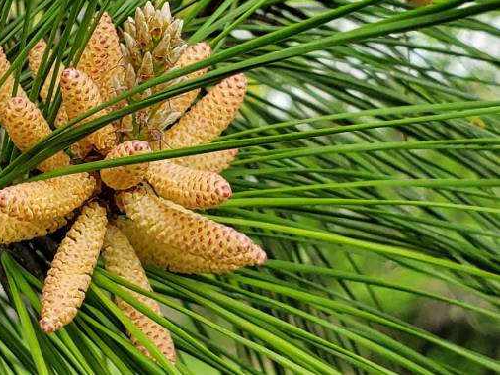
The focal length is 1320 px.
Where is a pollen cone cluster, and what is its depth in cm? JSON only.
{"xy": [125, 187], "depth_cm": 27.0}
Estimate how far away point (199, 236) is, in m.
0.264
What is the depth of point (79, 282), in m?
0.252
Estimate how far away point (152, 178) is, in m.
0.268
